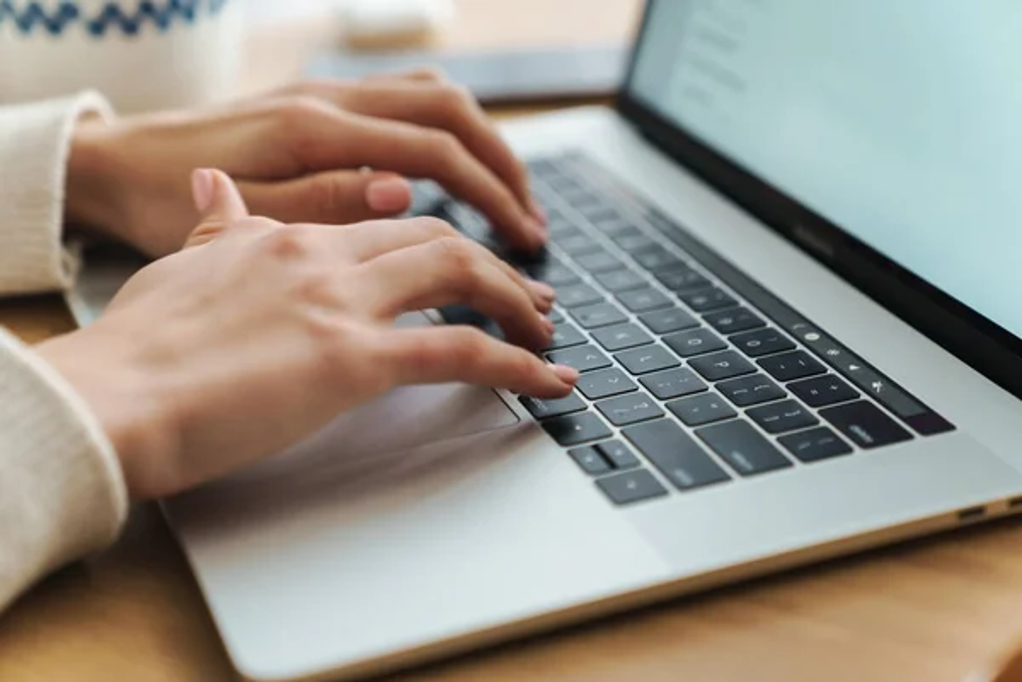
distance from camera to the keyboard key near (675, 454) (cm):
53
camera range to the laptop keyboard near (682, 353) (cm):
59
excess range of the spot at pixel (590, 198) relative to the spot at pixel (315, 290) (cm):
20
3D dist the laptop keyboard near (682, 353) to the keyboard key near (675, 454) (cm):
7
